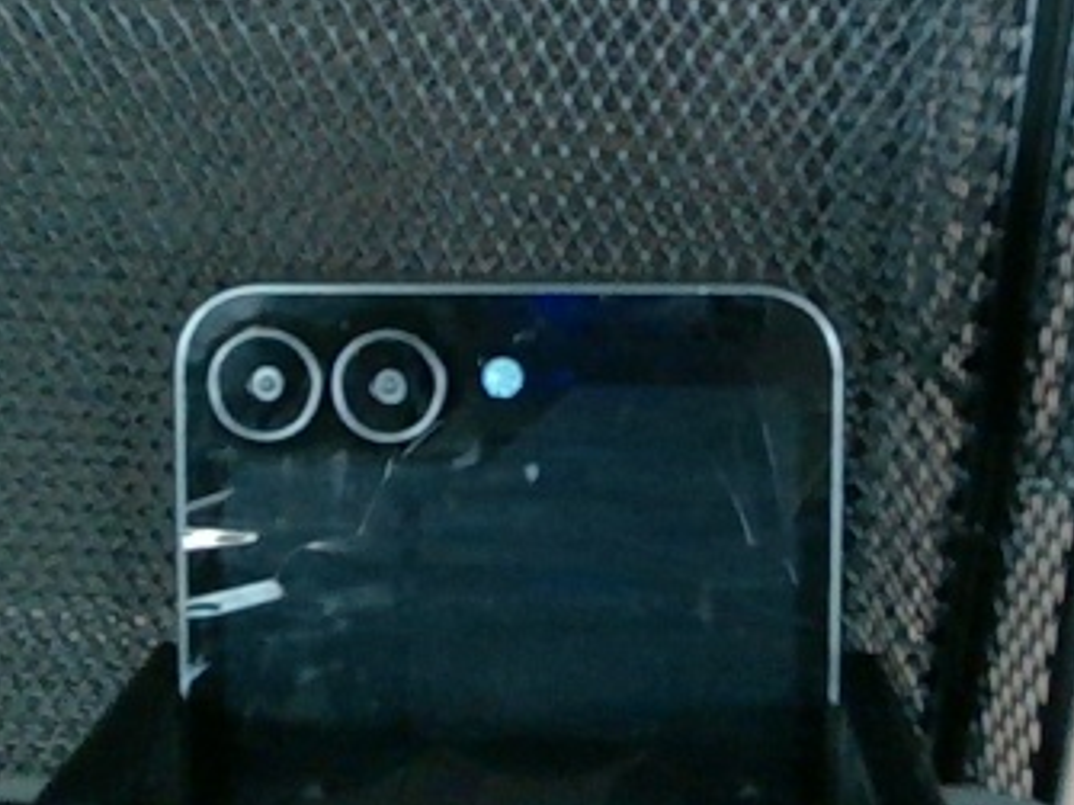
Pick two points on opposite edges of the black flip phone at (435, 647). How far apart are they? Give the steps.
Actual size ≈ 7.2 cm
Endpoints: (184, 647), (838, 647)
Apparent size = 838 - 184 = 654 px
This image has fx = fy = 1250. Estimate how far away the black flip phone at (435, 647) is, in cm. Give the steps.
Distance from the camera = focal length · actual size / apparent size = 1250 · 7.2 / 654 = 13.8 cm
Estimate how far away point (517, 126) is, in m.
0.261
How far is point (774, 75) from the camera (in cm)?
25.9
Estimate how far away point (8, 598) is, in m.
0.282
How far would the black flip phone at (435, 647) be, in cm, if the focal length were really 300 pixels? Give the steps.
Distance from the camera = focal length · actual size / apparent size = 300 · 7.2 / 654 = 3.3 cm
